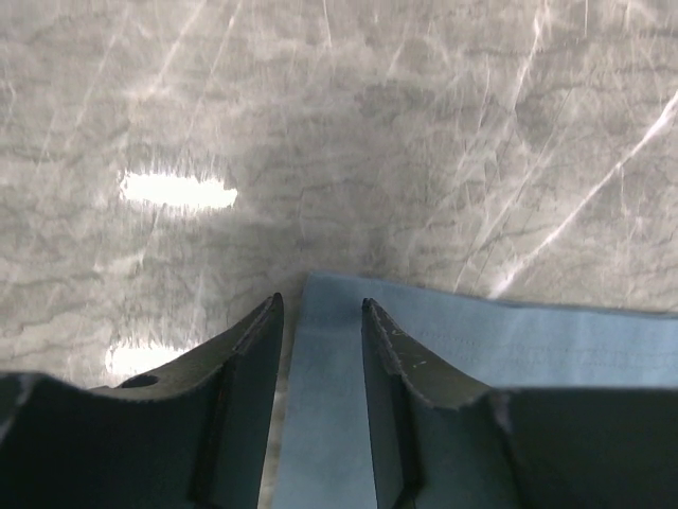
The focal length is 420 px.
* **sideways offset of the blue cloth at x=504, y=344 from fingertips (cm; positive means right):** +7.6
